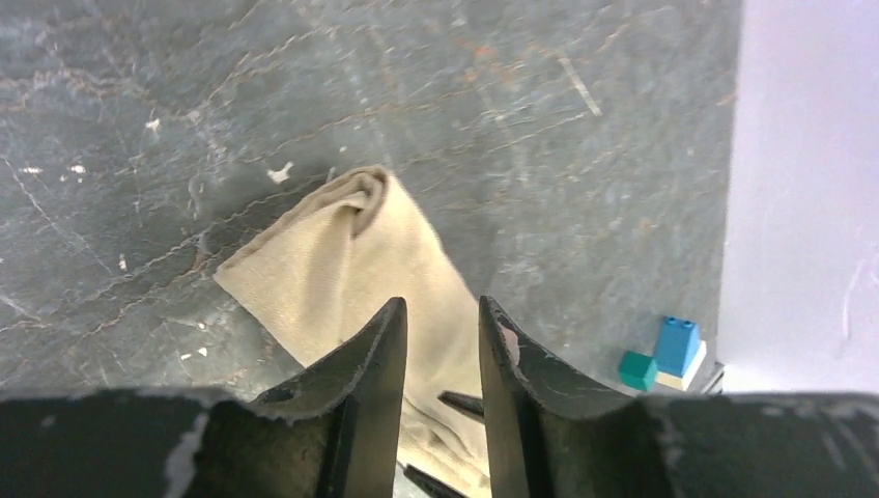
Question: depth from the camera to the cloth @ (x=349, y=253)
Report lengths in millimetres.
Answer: About 176 mm from the camera.

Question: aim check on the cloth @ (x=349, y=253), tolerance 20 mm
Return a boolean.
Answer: False

